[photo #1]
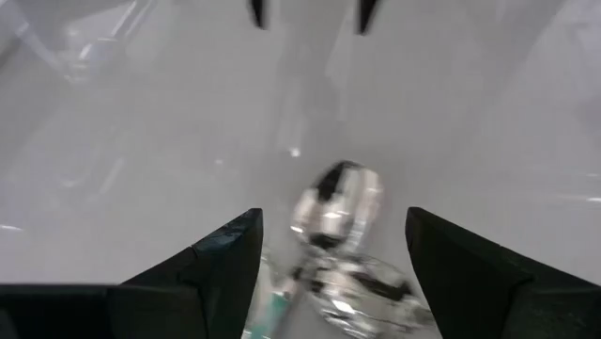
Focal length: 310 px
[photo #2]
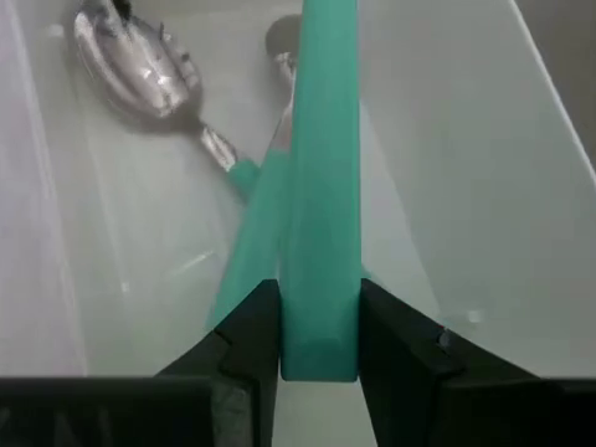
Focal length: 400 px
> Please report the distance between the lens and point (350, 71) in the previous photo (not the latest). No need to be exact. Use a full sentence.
The picture puts point (350, 71) in the previous photo (not the latest) at a depth of 237mm.
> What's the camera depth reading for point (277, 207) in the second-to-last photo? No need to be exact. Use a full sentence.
The depth of point (277, 207) in the second-to-last photo is 184mm.
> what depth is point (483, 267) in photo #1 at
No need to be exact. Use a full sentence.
Measured from the camera, point (483, 267) in photo #1 is 66mm away.
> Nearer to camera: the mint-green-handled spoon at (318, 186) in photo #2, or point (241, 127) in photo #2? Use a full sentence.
For the mint-green-handled spoon at (318, 186) in photo #2 versus point (241, 127) in photo #2, closer to the camera is the mint-green-handled spoon at (318, 186) in photo #2.
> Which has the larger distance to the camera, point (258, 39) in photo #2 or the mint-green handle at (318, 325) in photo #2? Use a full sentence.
Between point (258, 39) in photo #2 and the mint-green handle at (318, 325) in photo #2, the more distant from the lens is point (258, 39) in photo #2.
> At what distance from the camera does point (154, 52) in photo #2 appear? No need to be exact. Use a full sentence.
Measured from the camera, point (154, 52) in photo #2 is 175mm away.
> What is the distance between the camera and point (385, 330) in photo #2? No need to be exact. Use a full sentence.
Point (385, 330) in photo #2 has a depth from the camera of 78mm.
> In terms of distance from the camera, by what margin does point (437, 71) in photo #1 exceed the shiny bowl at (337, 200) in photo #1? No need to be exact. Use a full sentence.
Relative to the camera, point (437, 71) in photo #1 is deeper than the shiny bowl at (337, 200) in photo #1 by 58mm.
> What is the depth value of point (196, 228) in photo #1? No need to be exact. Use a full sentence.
Along the camera's viewing axis, point (196, 228) in photo #1 is 179mm out.
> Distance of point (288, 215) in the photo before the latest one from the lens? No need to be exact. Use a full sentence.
Point (288, 215) in the photo before the latest one sits 181mm from the camera.
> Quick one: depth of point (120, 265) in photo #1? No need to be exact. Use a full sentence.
The range from the camera to point (120, 265) in photo #1 is 170mm.
